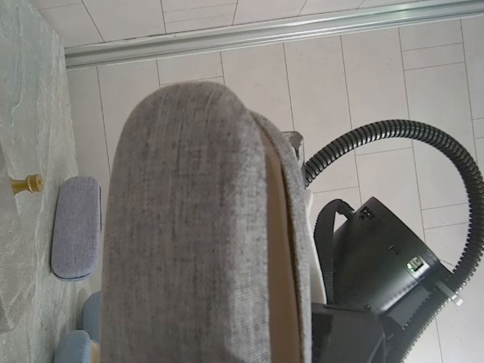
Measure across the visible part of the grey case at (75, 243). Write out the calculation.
Physical size ≈ 14.2 cm
Edge pixels: (72, 280), (82, 176)
Apparent size = sqrt((82 - 72)^2 + (280 - 176)^2) = 104 px
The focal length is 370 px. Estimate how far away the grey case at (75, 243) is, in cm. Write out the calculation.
Distance = focal length * physical size / apparent size = 370 * 14.2 / 104 = 50.5 cm
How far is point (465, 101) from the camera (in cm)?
72.6
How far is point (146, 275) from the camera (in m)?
0.09
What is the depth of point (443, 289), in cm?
26.1
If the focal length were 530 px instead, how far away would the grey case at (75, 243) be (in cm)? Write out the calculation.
Distance = focal length * physical size / apparent size = 530 * 14.2 / 104 = 72.4 cm
